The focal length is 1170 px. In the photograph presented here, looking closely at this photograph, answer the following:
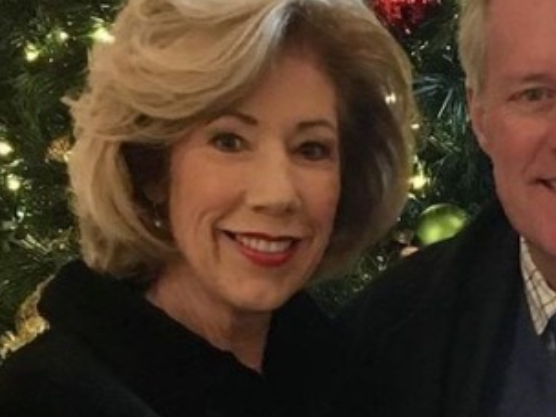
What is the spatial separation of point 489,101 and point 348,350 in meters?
0.36

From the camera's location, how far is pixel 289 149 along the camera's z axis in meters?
1.28

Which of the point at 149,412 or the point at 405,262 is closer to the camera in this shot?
the point at 149,412

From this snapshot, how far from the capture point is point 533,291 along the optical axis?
4.23 ft

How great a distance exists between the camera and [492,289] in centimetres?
134

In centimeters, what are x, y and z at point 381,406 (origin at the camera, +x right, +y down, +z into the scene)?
(12, 24, 139)

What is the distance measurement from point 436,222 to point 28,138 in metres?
0.72

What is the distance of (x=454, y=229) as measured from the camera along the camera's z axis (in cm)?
164

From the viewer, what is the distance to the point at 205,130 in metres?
1.24

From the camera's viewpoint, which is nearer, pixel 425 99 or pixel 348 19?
pixel 348 19

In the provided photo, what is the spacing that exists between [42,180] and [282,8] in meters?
0.82

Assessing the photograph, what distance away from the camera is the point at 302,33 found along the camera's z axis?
4.22 feet

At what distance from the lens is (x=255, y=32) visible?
1218mm

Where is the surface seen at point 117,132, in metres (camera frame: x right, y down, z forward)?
(-0.16, -0.08, 1.26)

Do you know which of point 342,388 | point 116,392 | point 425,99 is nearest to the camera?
point 116,392

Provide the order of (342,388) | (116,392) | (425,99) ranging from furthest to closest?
(425,99) > (342,388) > (116,392)

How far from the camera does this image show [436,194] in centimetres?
180

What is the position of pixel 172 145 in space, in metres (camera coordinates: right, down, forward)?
(-0.11, -0.07, 1.27)

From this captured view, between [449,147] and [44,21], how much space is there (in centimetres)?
75

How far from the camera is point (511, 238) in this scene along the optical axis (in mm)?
1388

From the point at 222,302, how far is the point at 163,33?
29cm

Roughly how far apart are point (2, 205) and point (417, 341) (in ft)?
3.39

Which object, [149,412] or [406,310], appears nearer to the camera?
[149,412]
